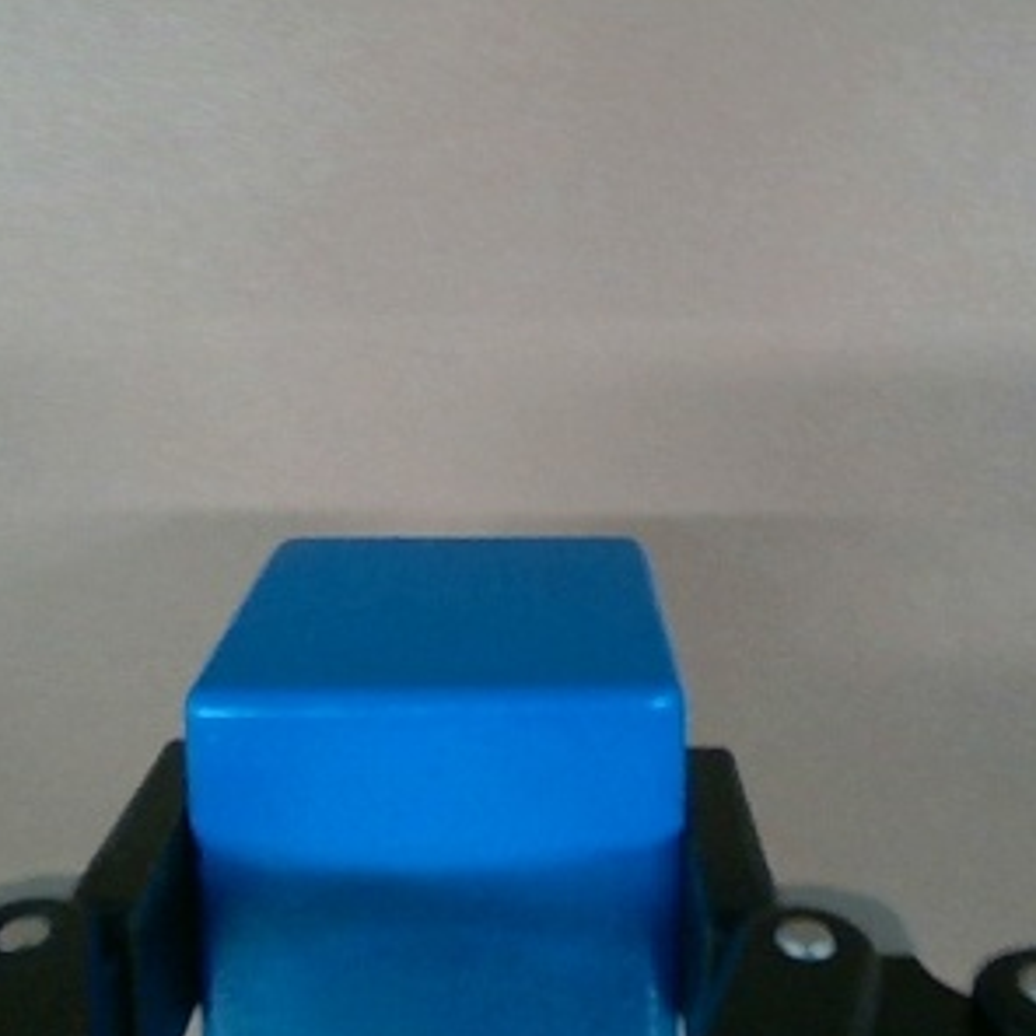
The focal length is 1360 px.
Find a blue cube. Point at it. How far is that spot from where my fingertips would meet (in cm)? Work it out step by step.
Where the fingertips would meet: pixel (458, 824), depth ~ 16.4 cm
Blue cube: pixel (439, 831), depth ~ 13.0 cm
Forward = object depth - fingertip depth = 13.0 - 16.4 = -3.4 cm
Right of the fingertips ~ 0.0 cm
Down from the fingertips ~ -1.1 cm
Total distance = sqrt(forward**2 + right**2 + down**2) = sqrt((-3.4)**2 + 0.0**2 + (-1.1)**2) = 3.6 cm
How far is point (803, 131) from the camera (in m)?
0.235
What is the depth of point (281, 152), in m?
0.234
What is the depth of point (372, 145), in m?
0.234
